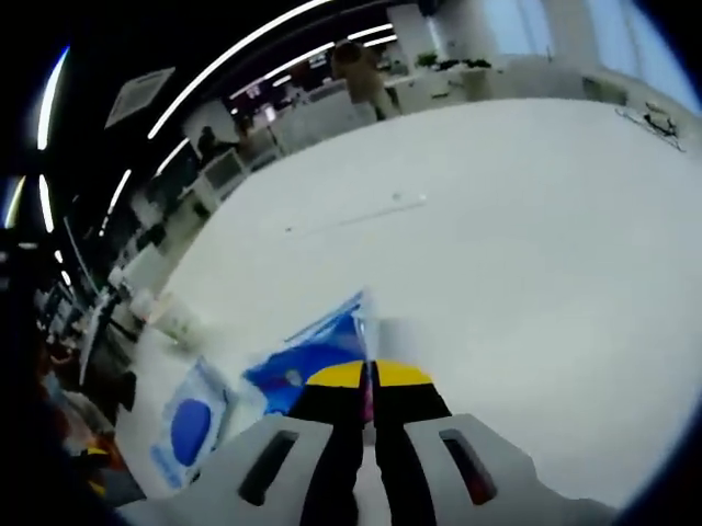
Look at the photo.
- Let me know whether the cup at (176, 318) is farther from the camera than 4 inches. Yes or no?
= Yes
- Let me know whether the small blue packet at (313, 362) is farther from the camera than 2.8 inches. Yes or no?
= Yes
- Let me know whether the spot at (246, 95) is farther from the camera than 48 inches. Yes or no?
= Yes
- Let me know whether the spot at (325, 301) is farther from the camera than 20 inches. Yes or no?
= No
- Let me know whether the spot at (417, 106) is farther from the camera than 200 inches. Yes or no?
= No
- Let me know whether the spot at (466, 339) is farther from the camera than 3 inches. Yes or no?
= Yes
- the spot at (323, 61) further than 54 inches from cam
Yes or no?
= Yes
